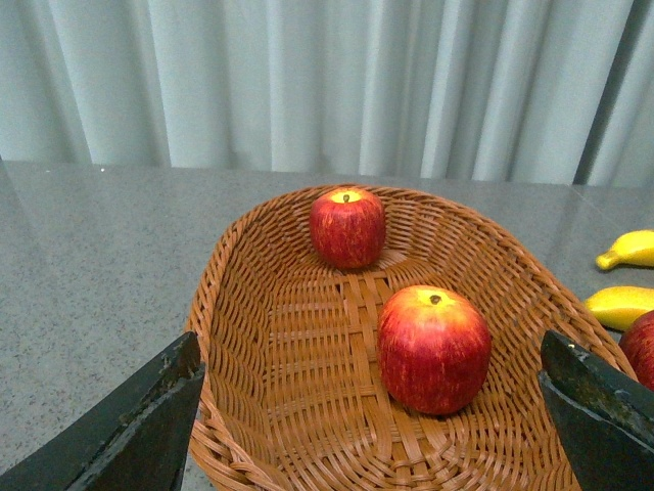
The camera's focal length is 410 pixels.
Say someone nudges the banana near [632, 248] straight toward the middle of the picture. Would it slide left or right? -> left
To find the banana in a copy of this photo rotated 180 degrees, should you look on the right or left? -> left
